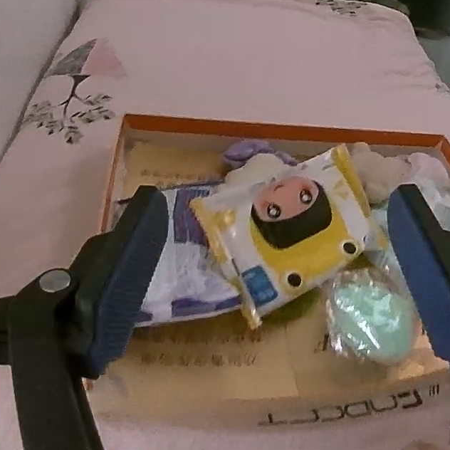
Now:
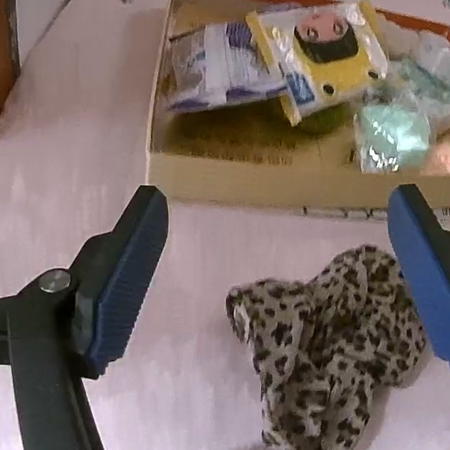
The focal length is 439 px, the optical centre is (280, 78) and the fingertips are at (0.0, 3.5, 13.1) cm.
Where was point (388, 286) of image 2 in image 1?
out of view
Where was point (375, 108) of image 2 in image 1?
[350, 288]
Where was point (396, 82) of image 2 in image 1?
[379, 243]
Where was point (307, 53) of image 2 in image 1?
[267, 238]
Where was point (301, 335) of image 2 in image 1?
out of view
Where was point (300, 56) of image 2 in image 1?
[258, 244]
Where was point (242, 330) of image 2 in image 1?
out of view
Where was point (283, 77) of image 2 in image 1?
[237, 280]
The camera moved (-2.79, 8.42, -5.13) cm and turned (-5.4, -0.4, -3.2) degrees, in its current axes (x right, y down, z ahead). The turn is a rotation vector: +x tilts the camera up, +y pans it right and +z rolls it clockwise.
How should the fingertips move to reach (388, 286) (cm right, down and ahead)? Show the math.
In image 1: out of view, so can't triangulate
Depth: about 19.8 cm
Right of the camera: about 5.4 cm
Down from the camera: about 10.4 cm
Offset = (right, down, depth) - fingertips = (5.4, 10.4, 19.8) - (0.0, 3.5, 13.1) = (5.4, 6.9, 6.7) cm
Is that point where the fingertips would close? no
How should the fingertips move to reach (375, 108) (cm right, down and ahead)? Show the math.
In image 1: (350, 288)
Lens distortion: too large to triangulate
Depth: about 28.5 cm
Right of the camera = (x - centre x) * depth / focal length = (375 - 280) * 28.5 / 439 = 6.2 cm
Down from the camera = (y - centre y) * depth / focal length = (108 - 78) * 28.5 / 439 = 1.9 cm
Offset = (right, down, depth) - fingertips = (6.2, 1.9, 28.5) - (0.0, 3.5, 13.1) = (6.2, -1.6, 15.4) cm
Is that point where the fingertips would close? no
